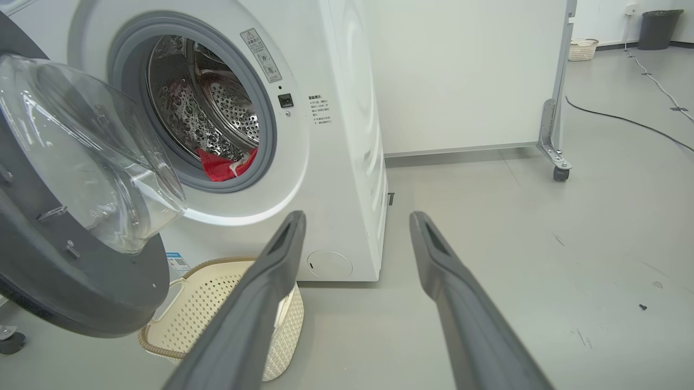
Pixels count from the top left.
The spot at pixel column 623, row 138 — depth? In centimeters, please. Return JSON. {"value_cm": 106.4}
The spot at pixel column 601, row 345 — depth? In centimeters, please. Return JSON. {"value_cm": 47.6}
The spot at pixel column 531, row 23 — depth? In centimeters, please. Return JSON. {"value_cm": 78.1}
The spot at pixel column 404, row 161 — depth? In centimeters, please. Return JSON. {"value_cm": 123.8}
